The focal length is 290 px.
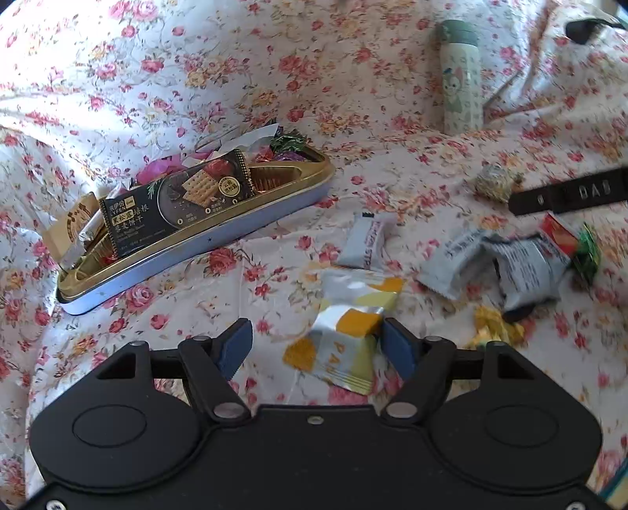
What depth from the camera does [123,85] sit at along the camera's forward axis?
0.828ft

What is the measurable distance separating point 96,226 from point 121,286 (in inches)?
2.59

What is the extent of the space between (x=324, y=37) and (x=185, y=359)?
1.250 feet

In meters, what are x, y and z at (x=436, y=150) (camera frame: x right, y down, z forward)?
(0.144, -0.127, 0.315)

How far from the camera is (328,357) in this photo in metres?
0.146

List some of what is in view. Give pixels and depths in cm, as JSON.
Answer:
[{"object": "silver-and-yellow packet", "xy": [345, 341], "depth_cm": 14.1}, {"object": "gold-rimmed tin", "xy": [243, 232], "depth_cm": 23.8}, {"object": "pale green bottle", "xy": [461, 79], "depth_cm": 32.9}, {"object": "gold foil candy", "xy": [495, 183], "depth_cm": 23.1}, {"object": "black cracker packet", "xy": [177, 200], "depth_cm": 21.9}, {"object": "white packet", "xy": [367, 243], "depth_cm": 20.1}]

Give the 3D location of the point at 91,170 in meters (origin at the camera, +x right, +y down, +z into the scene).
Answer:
(-0.304, -0.115, 0.294)

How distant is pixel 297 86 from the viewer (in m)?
0.347

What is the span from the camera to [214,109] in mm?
338

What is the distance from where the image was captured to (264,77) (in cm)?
32.2

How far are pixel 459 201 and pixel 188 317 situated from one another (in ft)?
0.812

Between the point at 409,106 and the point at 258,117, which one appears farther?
the point at 409,106

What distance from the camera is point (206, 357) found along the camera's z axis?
3.29 inches

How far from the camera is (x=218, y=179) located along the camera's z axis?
230mm

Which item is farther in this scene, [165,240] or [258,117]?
[258,117]

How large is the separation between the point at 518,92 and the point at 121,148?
0.608 metres

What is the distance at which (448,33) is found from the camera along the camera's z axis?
0.990ft

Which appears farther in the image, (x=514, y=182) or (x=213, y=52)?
(x=213, y=52)
